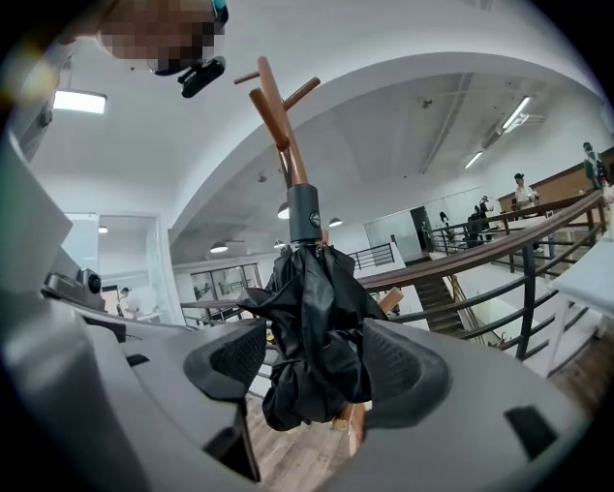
The camera sees pixel (x=410, y=173) at a depth of 14.0 feet.
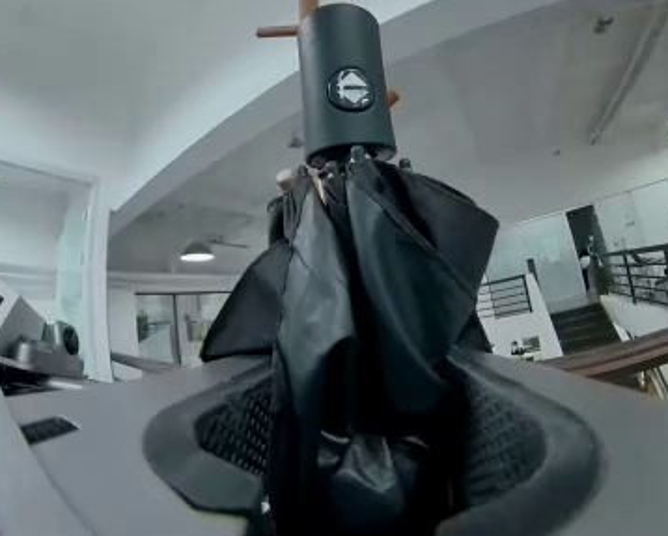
The camera sees pixel (x=170, y=75) at a depth of 5.1 feet.
